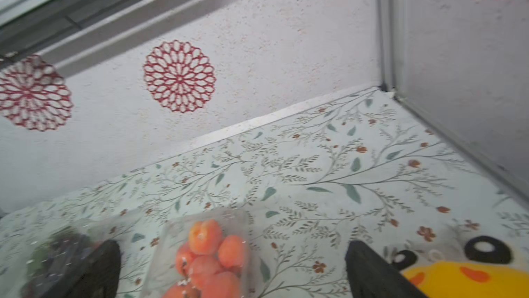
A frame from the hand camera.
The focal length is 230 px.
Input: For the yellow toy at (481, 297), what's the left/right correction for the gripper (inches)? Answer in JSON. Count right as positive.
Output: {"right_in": 6.7}
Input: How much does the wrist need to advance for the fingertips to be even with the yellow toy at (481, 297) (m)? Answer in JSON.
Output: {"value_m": 0.032}
